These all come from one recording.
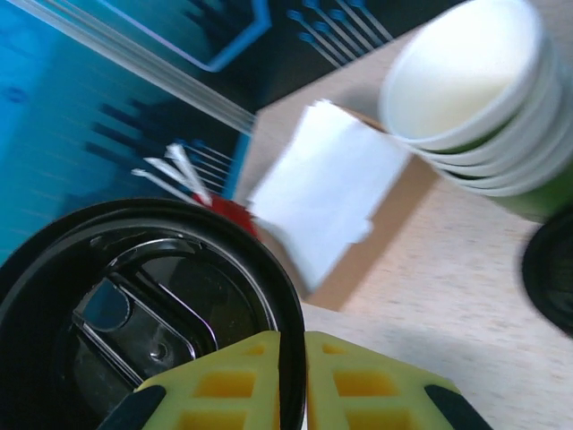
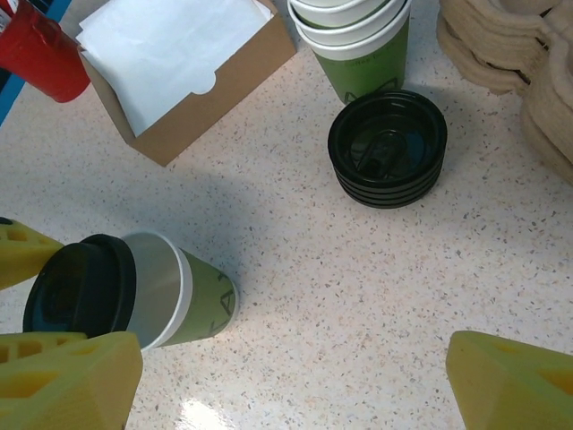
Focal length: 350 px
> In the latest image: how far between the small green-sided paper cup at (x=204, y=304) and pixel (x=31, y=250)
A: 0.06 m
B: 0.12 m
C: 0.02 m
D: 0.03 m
B
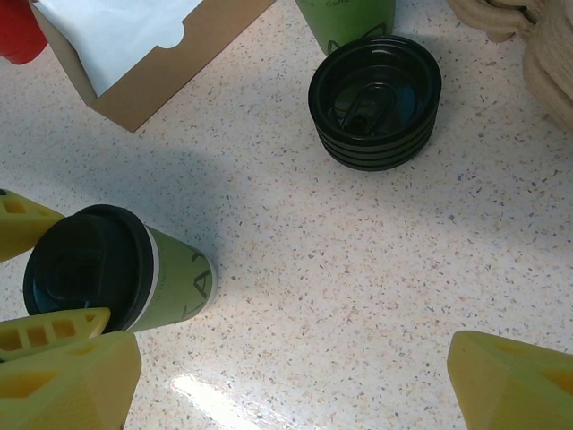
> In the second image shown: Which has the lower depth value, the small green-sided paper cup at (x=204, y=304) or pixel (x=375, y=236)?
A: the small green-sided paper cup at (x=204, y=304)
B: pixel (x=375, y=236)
A
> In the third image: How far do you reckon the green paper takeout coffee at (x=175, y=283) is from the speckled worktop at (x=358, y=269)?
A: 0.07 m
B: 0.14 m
B
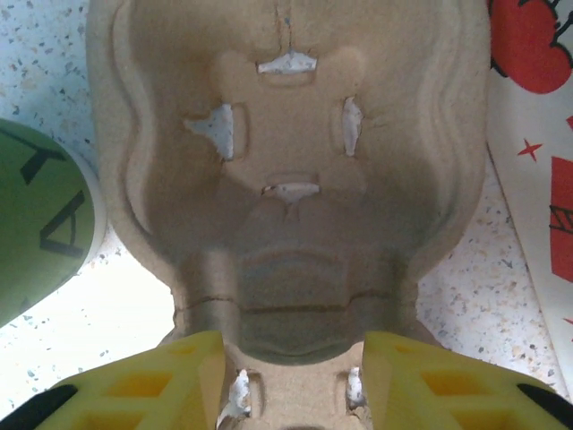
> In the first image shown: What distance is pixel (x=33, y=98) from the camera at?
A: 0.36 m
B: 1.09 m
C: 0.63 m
C
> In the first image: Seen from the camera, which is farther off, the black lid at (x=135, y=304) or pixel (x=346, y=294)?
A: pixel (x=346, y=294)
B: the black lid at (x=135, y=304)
A
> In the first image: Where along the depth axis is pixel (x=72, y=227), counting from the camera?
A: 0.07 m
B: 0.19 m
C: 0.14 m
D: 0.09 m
D
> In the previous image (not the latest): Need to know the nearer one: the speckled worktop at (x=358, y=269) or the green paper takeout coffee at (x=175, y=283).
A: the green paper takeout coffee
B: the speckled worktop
A
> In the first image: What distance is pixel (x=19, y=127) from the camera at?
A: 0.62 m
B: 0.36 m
A
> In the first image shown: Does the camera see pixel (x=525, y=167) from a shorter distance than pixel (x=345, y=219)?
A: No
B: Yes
B
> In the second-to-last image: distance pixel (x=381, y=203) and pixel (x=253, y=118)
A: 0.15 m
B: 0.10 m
A
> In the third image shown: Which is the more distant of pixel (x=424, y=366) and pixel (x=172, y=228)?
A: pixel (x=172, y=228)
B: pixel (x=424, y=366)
A
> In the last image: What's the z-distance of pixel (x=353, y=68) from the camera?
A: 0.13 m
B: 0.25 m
A
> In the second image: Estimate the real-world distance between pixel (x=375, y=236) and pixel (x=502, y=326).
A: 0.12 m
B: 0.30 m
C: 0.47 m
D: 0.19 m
A
